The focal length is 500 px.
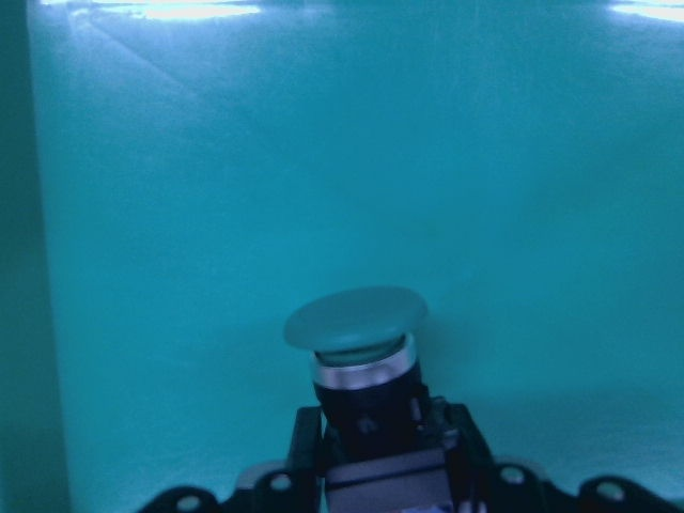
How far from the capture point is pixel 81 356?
18.0 cm

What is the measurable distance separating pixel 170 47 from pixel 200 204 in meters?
0.054

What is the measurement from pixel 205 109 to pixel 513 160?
0.109 meters

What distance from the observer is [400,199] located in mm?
176

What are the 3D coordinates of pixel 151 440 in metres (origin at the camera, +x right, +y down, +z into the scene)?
(-0.072, 0.068, 0.184)

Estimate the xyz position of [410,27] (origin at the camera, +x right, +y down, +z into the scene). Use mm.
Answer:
(23, -78, 169)

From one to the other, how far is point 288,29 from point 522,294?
4.91 inches

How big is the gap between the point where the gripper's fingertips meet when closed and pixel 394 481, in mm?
30

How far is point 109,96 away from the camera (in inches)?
6.66

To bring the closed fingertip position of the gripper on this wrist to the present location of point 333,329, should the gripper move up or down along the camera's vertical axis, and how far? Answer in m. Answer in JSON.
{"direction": "up", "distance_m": 0.037}

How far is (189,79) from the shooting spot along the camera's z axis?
6.66 inches

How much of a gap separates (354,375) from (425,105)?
0.320 ft

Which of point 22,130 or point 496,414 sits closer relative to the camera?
point 22,130

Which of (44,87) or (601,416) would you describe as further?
(601,416)

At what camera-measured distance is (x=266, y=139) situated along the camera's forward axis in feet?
0.566

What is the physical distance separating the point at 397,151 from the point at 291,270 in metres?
0.057

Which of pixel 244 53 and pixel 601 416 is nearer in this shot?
pixel 244 53

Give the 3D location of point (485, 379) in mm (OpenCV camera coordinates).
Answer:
(53, 46, 186)

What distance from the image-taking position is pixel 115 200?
6.83 inches

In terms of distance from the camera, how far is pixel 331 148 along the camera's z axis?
174 millimetres

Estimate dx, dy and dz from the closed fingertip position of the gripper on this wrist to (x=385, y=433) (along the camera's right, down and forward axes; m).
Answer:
(-0.001, -0.011, -0.028)

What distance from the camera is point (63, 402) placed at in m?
0.181

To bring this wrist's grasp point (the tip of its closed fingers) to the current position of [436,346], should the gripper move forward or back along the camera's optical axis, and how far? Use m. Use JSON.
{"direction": "forward", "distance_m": 0.023}

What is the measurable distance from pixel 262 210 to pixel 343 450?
3.34 inches

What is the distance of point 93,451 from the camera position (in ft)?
0.604
